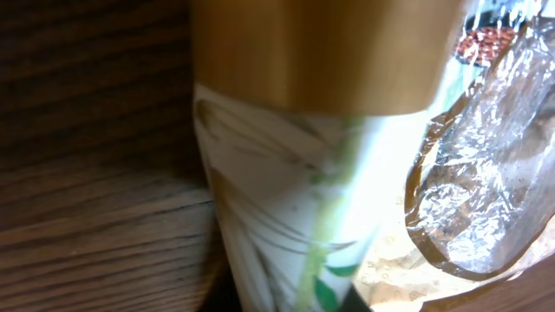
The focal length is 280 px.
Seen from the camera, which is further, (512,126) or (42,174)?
(512,126)

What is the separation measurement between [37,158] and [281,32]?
7.9 centimetres

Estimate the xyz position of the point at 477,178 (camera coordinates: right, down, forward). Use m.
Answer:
(0.088, 0.009, 0.124)

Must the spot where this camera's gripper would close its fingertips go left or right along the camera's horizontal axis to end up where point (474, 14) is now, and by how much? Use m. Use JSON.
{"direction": "right", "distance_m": 0.064}

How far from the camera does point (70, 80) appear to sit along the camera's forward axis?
2.91 inches

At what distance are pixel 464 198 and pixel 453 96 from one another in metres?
0.052

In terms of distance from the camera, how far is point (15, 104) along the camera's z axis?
74 mm

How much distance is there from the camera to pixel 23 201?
0.086m

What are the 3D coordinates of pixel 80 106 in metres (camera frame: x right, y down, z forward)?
(-0.055, -0.014, 0.077)

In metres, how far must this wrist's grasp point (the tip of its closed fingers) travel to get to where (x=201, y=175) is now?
0.037

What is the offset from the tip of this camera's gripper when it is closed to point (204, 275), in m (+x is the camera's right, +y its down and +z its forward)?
(-0.031, 0.017, 0.024)

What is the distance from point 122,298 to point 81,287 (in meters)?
0.016

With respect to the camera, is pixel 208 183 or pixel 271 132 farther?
pixel 208 183

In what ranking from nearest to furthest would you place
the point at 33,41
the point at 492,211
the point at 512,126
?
the point at 33,41, the point at 512,126, the point at 492,211

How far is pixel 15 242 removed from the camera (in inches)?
3.61

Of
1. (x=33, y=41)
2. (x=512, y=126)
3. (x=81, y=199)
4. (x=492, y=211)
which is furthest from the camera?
(x=492, y=211)

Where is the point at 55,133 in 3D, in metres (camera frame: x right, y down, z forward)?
(-0.063, -0.007, 0.079)

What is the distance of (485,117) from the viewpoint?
0.109m

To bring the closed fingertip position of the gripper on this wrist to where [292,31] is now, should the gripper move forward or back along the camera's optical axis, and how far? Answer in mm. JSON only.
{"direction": "back", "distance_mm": 18}

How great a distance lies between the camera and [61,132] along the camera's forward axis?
3.13 inches

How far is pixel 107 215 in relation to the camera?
9.5 centimetres

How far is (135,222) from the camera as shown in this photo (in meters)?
0.099

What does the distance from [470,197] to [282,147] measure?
0.348 feet

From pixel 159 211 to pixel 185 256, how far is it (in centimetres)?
2.5

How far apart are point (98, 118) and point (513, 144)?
0.159 metres

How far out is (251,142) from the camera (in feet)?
0.241

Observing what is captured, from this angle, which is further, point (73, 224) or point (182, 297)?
point (182, 297)
